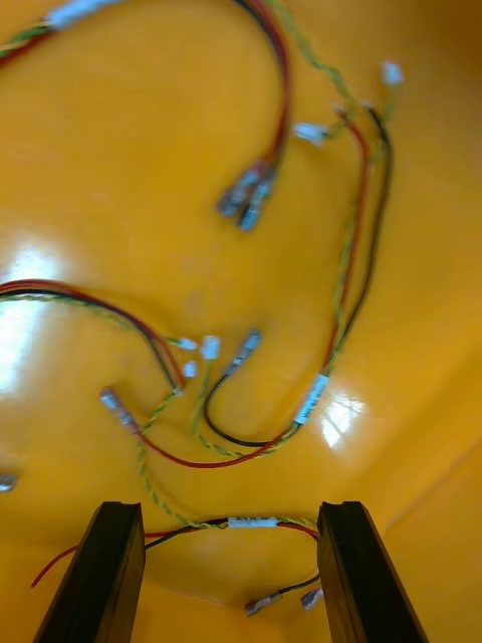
Estimate how far from the lens the spot at (464,613) is. (Unit: meters) Round it. Use a full sentence. Answer: The camera sees the spot at (464,613) at a depth of 0.17 m.
How far back from the lens is the spot at (198,150) (meters)? Round it. Use a full sentence. Answer: The camera is separated from the spot at (198,150) by 0.13 m.
Which sits further from the lens, the spot at (377,407) or the spot at (305,146)? Use a full sentence. Answer: From the camera's viewpoint, the farther of the spot at (305,146) and the spot at (377,407) is the spot at (377,407).
Depth comparison between the spot at (225,245) and the spot at (365,488): which is farther? Use a full sentence. Answer: Looking at the spot at (225,245) and the spot at (365,488), the one further back is the spot at (365,488).
